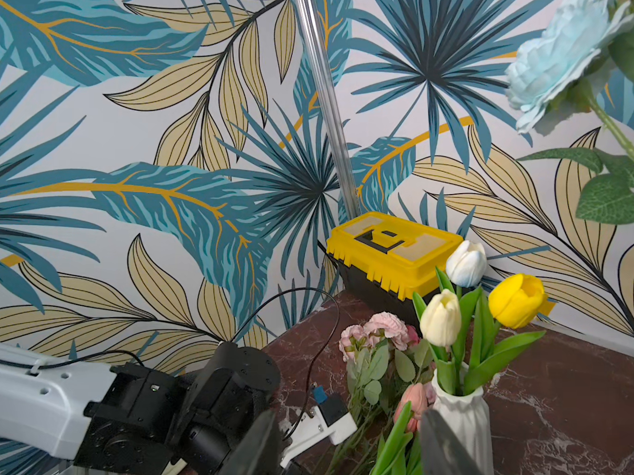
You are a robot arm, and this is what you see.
| the yellow tulip seen at (x=519, y=299) depth along approach from fingertips | 0.132 metres |
| TCP to the pale blue bloom seen at (x=553, y=61) along tool axis | 0.147 metres |
| the white vase seen at (x=463, y=412) forward separation from the fingertips along the tool axis | 0.160 metres |
| L/R offset from the gripper to the pale blue bloom seen at (x=553, y=61) | Right by 0.119 metres |
